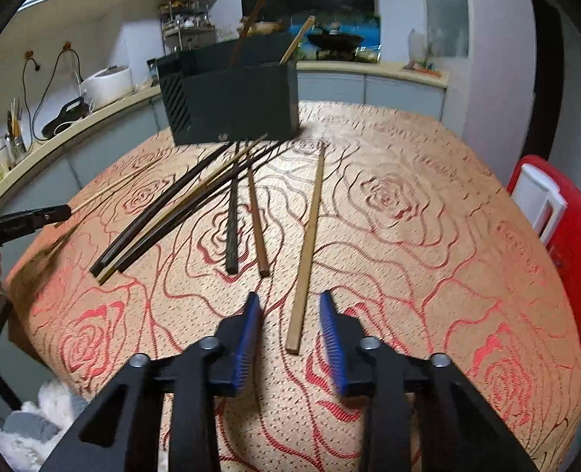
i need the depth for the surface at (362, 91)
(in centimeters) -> 91.3 cm
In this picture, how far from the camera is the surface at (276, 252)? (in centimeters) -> 16.0 cm
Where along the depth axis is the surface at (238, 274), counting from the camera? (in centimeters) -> 14.7 cm
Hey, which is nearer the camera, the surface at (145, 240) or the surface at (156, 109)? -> The surface at (145, 240)
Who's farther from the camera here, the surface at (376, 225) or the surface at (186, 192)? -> The surface at (186, 192)
